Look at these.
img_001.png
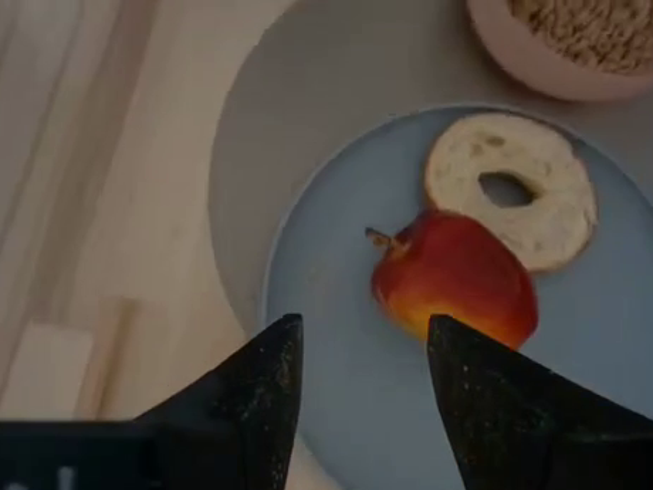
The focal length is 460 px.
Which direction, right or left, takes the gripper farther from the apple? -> Left.
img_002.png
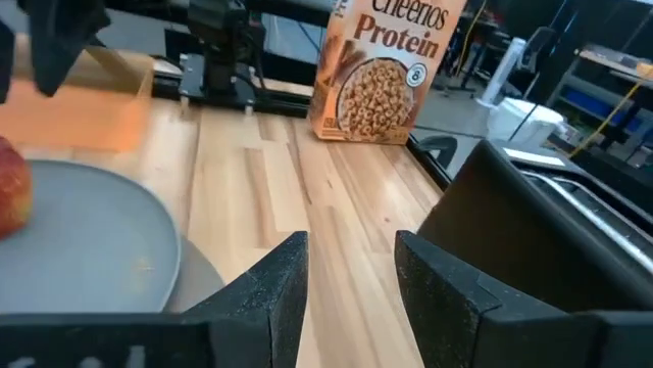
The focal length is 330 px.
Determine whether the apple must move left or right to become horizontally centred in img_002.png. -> Right.
